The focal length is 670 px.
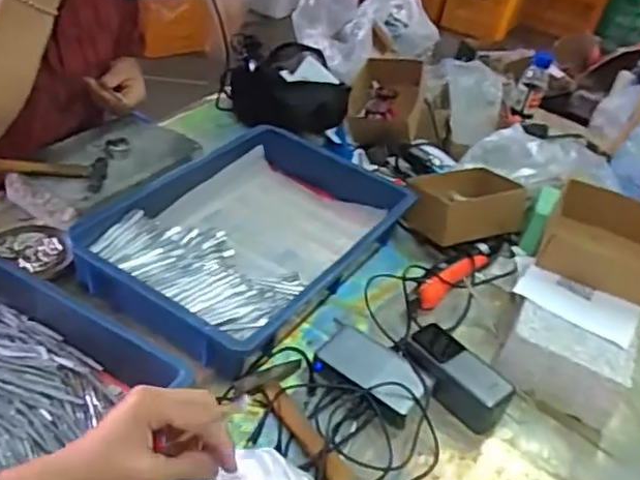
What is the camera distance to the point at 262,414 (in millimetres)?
714

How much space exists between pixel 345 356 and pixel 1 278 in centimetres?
39.7

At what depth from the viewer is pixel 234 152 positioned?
1.024 metres

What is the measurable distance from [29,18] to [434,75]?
2.426ft

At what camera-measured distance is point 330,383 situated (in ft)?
2.451

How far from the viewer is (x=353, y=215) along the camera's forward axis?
1.032 m

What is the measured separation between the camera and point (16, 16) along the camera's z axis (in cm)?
72.0

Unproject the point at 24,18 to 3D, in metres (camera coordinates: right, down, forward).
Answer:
(-0.320, -0.240, 0.721)

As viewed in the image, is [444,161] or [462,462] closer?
[462,462]

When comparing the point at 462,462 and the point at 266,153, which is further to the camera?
the point at 266,153

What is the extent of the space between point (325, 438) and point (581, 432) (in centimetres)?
31.1

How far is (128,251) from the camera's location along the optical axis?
81.9cm

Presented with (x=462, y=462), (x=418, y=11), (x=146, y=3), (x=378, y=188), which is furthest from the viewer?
(x=146, y=3)

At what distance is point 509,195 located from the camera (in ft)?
3.157

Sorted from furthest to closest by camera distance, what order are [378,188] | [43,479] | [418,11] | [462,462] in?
1. [418,11]
2. [378,188]
3. [462,462]
4. [43,479]

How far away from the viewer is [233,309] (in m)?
0.779

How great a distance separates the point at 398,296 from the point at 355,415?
0.217 m

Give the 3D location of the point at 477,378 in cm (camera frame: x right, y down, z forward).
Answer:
(17.5, 15.4, 74.3)

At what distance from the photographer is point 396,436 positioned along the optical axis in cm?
72.8

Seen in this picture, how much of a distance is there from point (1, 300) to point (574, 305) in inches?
26.63

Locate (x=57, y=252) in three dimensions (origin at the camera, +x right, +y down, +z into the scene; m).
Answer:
(-0.333, 0.016, 0.844)

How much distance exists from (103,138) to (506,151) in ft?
2.110

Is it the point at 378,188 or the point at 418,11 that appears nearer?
the point at 378,188
